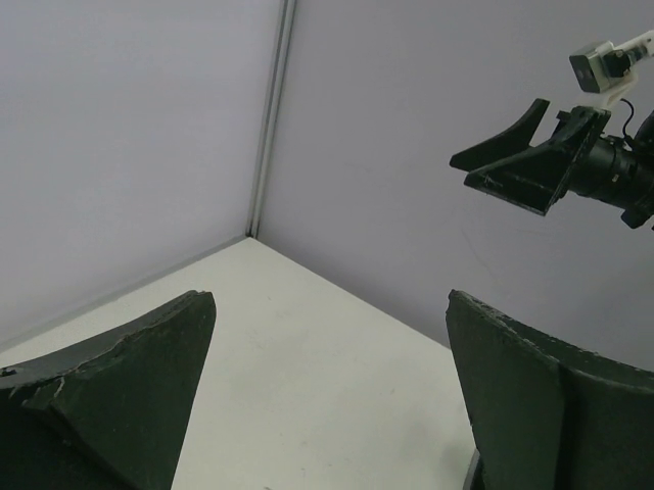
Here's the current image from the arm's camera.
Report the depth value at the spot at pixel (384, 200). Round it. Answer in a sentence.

The distance between the lens and the spot at pixel (384, 200) is 89 centimetres.

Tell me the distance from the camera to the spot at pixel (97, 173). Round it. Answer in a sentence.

The distance between the lens and the spot at pixel (97, 173) is 67 centimetres.

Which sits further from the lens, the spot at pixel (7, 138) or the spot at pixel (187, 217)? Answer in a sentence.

Comparing how far the spot at pixel (187, 217) and the spot at pixel (7, 138) are from the camera, the farther is the spot at pixel (187, 217).

